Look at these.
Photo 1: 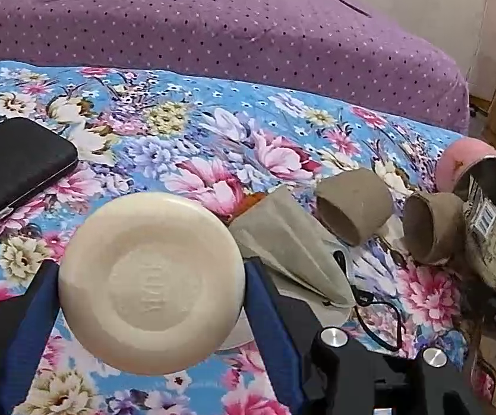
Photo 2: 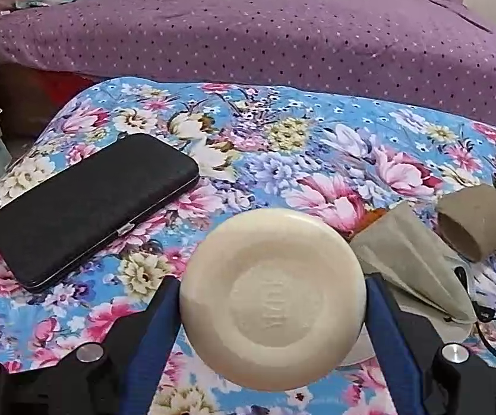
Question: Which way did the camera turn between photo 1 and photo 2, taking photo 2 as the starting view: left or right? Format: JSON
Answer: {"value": "right"}

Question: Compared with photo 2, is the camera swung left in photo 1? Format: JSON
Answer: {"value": "no"}

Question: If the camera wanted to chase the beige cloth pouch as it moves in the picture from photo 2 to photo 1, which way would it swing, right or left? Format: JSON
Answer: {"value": "left"}

